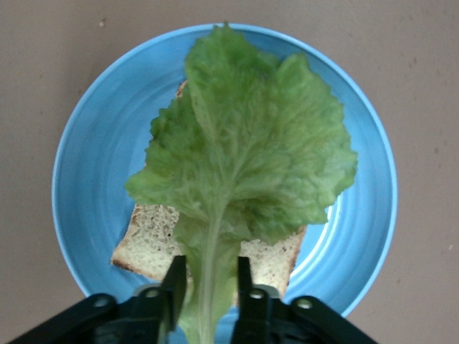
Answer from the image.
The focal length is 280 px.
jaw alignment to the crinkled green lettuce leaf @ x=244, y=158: 2 cm to the right / 7 cm up
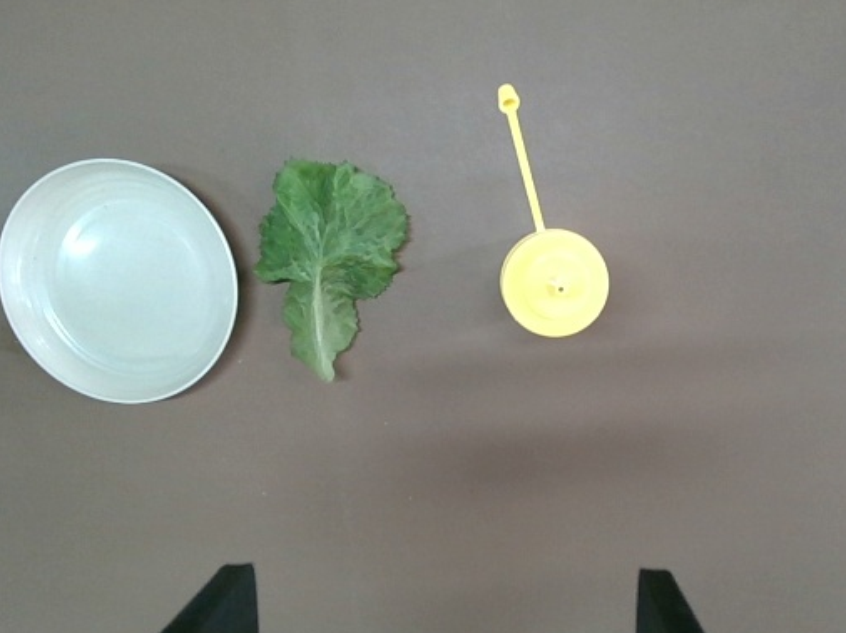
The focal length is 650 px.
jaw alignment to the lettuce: 12 cm to the left / 9 cm up
